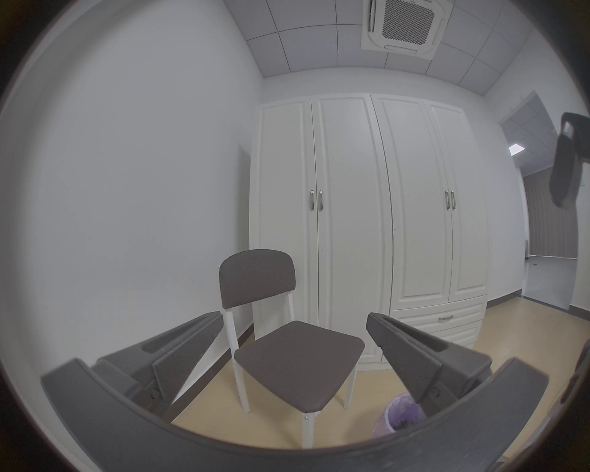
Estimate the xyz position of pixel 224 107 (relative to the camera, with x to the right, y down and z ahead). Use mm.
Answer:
(-526, -967, 923)

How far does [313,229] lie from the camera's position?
2.756 ft

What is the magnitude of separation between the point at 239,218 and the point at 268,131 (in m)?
0.669

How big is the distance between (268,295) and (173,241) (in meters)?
0.505

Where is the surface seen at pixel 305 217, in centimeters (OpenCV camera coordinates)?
(5.9, -10.4, 84.9)

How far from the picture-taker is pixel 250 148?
1.357 metres

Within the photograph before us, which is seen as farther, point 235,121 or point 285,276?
point 235,121

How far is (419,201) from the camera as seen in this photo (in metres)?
0.722

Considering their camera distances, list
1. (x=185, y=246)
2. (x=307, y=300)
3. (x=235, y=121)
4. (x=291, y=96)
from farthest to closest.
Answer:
1. (x=291, y=96)
2. (x=235, y=121)
3. (x=307, y=300)
4. (x=185, y=246)

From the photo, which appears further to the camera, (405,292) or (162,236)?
(405,292)

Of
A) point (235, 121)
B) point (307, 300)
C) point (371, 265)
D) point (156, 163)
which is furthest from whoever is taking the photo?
point (235, 121)

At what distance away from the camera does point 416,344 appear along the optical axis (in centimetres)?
4.8

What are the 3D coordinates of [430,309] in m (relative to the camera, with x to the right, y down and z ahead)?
(0.788, 0.423, 0.692)

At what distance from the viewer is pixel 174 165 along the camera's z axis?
61.1 centimetres

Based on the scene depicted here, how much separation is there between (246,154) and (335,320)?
1452 millimetres

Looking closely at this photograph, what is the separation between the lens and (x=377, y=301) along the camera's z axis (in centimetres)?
76.5

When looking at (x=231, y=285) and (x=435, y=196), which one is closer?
(x=231, y=285)

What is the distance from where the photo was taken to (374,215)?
30.57 inches

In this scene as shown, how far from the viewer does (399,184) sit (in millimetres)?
746

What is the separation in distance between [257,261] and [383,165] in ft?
2.683

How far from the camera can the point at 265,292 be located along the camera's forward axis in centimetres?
63.5

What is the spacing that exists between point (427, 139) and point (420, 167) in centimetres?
22.2

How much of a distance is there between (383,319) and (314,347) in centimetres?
57.6
